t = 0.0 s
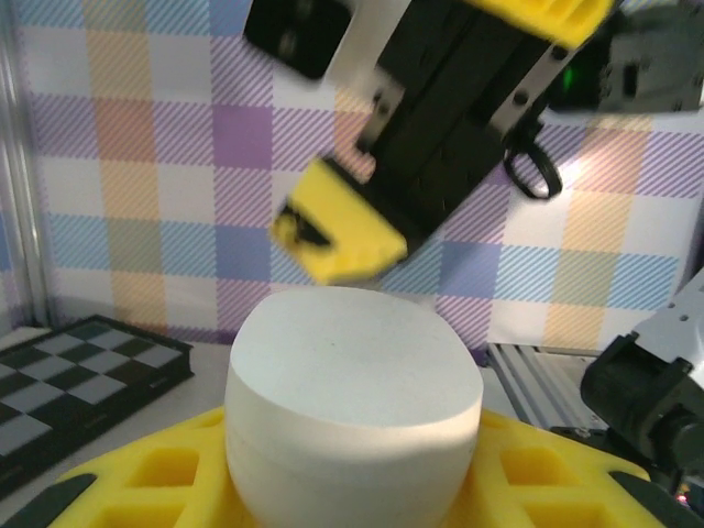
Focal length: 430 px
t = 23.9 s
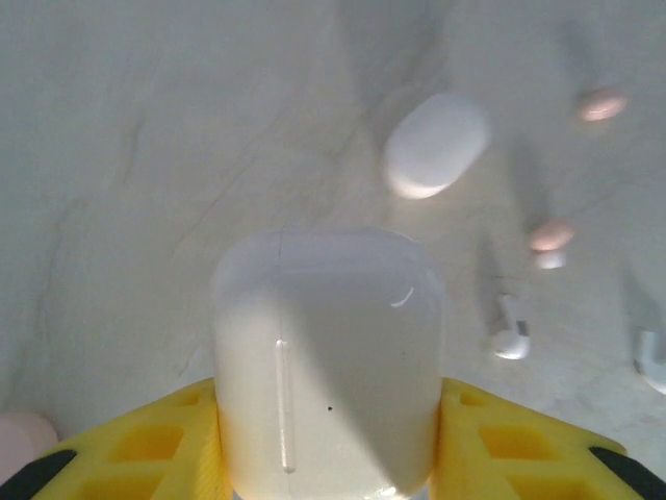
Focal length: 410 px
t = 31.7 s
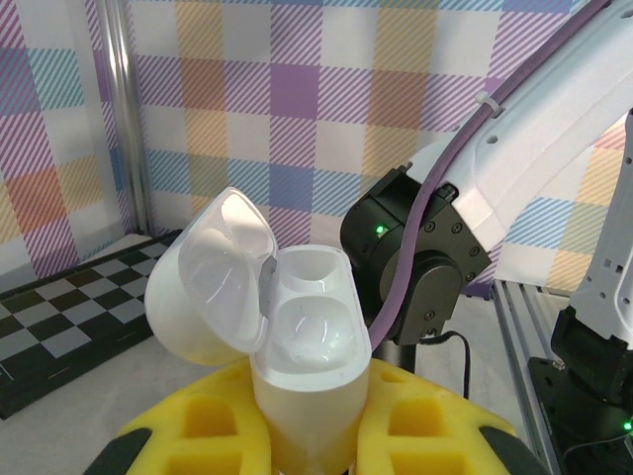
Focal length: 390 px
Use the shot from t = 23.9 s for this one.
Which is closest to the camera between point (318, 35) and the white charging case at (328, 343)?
white charging case at (328, 343)
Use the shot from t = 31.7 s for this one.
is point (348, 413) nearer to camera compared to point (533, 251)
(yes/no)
yes
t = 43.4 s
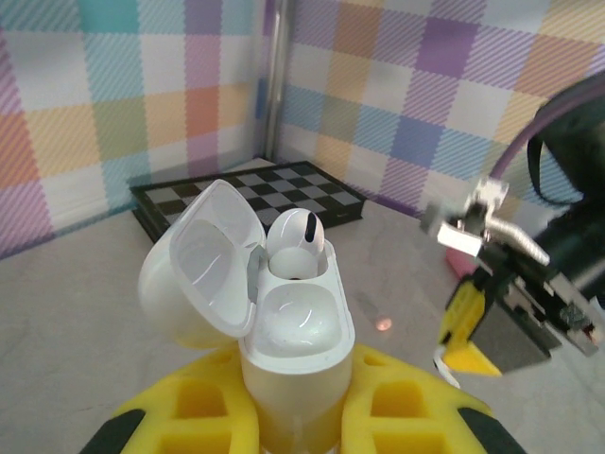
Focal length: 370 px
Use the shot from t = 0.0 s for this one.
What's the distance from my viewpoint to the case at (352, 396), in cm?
5.4
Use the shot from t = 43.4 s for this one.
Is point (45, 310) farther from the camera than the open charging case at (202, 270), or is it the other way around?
point (45, 310)
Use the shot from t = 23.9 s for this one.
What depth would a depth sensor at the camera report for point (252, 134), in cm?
22.9
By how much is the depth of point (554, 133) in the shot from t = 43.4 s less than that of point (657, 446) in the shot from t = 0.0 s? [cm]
9.2
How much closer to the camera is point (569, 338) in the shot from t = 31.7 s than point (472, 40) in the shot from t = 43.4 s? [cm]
25.1
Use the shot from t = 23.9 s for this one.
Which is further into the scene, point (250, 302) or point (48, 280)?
point (48, 280)
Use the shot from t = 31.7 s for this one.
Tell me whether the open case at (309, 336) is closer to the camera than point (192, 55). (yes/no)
yes
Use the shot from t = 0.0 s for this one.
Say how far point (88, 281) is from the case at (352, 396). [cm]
77.8
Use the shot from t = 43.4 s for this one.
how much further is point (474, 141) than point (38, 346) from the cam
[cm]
32.8
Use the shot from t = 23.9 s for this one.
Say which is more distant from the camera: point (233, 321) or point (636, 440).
point (636, 440)
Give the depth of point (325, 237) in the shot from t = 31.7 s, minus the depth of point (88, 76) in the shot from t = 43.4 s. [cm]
28.0
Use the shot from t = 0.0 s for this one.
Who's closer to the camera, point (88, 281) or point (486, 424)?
point (486, 424)
